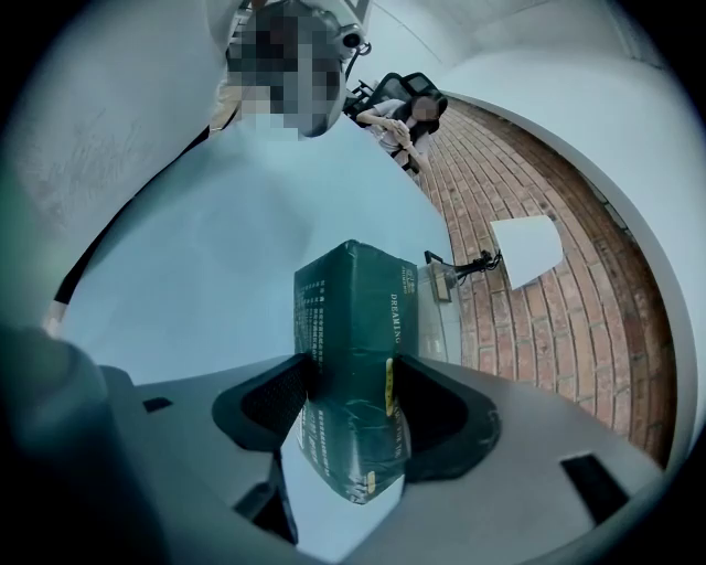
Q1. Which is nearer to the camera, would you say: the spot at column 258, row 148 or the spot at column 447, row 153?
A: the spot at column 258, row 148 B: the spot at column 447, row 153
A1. A

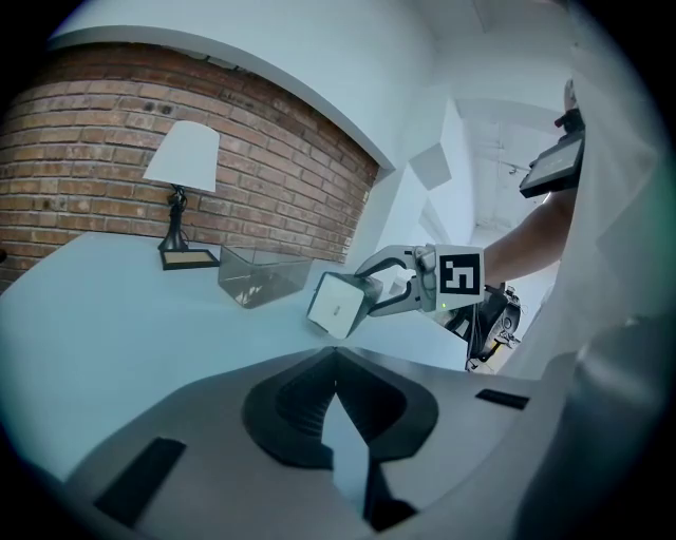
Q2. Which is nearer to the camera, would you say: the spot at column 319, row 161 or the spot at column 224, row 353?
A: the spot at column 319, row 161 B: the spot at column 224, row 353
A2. B

